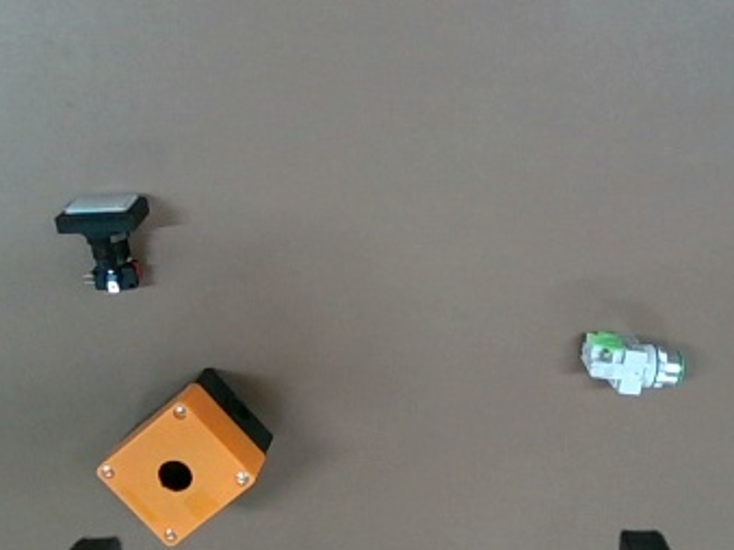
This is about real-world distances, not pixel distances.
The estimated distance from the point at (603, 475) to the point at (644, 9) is 323 millimetres.
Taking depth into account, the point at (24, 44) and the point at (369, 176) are 237 millimetres apart.
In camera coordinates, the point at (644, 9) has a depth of 511 millimetres.
